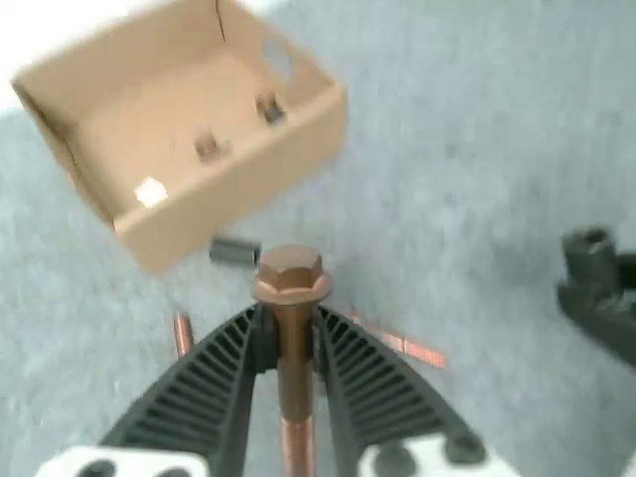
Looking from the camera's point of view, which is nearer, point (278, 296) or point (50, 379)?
point (278, 296)

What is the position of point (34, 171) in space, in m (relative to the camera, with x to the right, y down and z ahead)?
(-0.243, -0.058, 0.387)

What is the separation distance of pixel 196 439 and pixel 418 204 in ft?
0.99

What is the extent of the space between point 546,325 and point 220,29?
1.268ft

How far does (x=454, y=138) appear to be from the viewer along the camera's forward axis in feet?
1.29

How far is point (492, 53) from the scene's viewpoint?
17.51 inches

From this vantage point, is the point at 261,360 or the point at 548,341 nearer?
the point at 261,360

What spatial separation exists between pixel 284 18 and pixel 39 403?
0.42 m

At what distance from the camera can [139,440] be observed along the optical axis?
0.268ft

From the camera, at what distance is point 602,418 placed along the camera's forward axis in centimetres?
27.6

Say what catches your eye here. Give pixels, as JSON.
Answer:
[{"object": "copper bolt", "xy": [290, 278]}]

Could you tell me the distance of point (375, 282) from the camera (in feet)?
1.07

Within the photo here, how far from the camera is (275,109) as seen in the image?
39.8 centimetres

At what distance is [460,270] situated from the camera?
0.33m

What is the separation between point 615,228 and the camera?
345mm

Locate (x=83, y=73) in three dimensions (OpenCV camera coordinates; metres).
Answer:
(-0.199, -0.142, 0.384)

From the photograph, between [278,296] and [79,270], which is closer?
[278,296]

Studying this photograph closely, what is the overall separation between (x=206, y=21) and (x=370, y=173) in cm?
21.6
